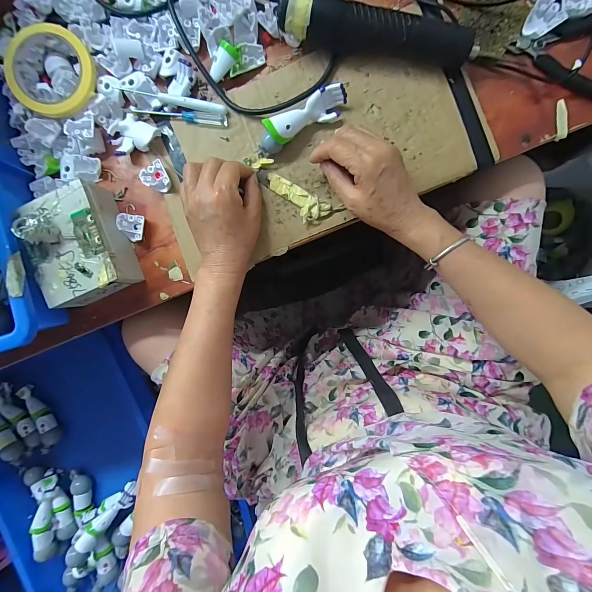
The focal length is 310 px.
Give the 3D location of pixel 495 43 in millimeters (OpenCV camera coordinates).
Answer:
(208, -263, 324)

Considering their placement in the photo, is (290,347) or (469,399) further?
(290,347)

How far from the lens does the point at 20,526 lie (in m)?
0.63

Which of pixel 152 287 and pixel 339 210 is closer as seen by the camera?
pixel 339 210

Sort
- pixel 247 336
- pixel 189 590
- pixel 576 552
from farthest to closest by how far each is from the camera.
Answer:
1. pixel 247 336
2. pixel 189 590
3. pixel 576 552

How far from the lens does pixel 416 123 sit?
1.112ft

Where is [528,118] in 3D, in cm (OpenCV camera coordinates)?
(24.4, -18.6, 32.6)

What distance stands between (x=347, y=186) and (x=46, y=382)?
2.386ft

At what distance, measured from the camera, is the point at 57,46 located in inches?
14.87

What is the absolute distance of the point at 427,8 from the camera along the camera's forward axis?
329 millimetres

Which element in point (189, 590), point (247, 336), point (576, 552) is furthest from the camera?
point (247, 336)

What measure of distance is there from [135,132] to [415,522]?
458mm

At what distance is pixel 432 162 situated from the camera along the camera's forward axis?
0.34 meters

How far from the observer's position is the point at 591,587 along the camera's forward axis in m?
0.14

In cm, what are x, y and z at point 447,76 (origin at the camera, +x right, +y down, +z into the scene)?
(16.1, -23.3, 32.9)

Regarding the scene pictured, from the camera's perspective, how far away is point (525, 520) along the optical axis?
15.8cm

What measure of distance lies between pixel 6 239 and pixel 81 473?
55.3 centimetres

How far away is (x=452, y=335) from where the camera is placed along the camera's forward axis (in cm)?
40.3

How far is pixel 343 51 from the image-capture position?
33.7 cm

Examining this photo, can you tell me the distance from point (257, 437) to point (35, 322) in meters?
0.29

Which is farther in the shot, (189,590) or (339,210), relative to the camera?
(339,210)

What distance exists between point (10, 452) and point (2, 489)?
79 mm

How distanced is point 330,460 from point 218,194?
11.35 inches
